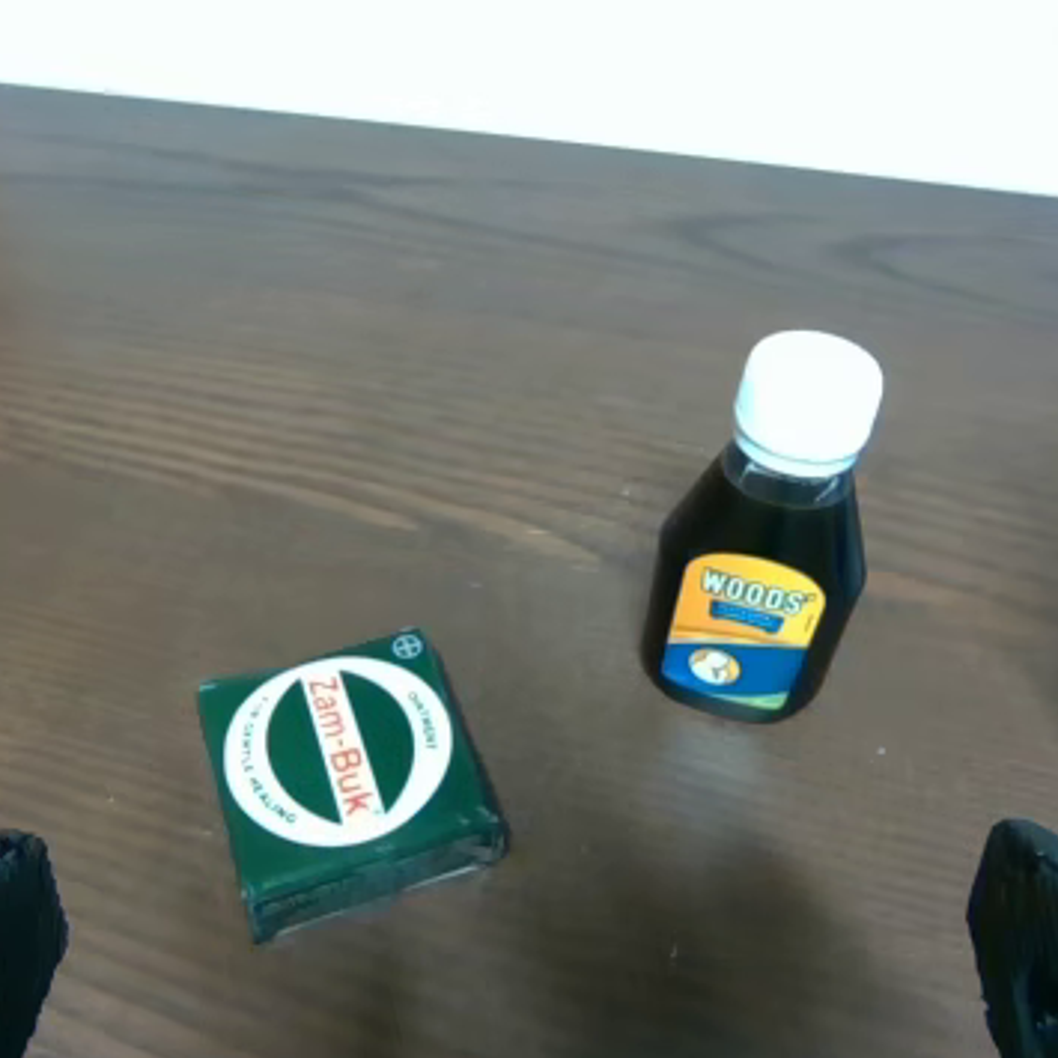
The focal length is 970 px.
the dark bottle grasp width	4.5 centimetres.
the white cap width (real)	3.0 centimetres.
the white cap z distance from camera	21.5 centimetres.
